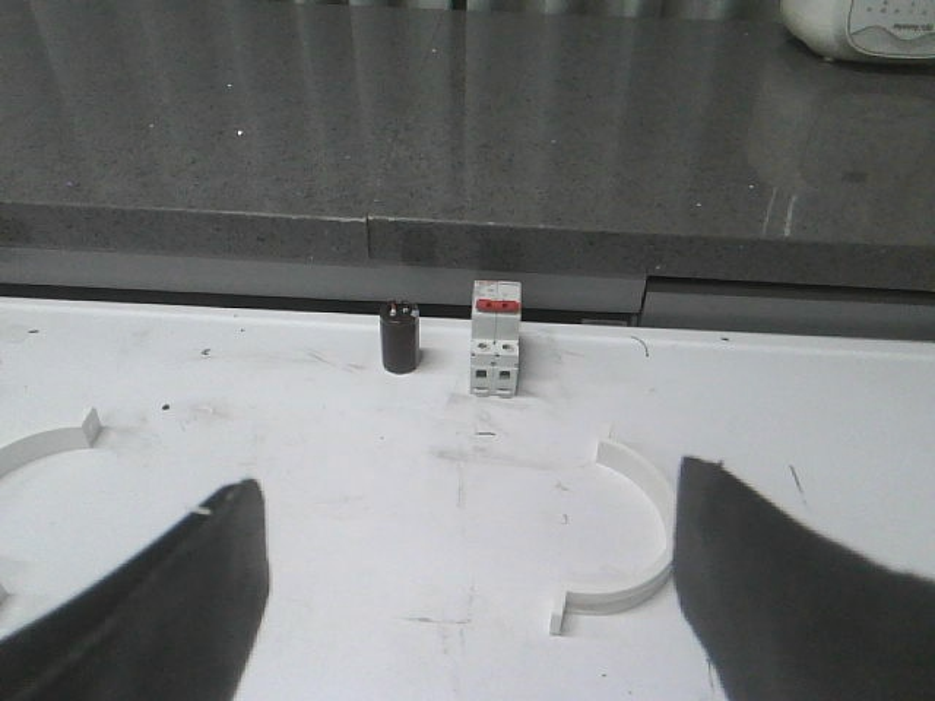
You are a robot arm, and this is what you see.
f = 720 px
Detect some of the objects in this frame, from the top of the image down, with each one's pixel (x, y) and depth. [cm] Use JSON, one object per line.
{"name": "white circuit breaker", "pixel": [495, 305], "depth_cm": 50.8}
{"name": "black cylindrical capacitor", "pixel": [399, 322], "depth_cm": 52.9}
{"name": "white curved plastic part", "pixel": [31, 447], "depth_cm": 47.4}
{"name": "white curved plastic part", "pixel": [624, 593], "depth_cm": 39.7}

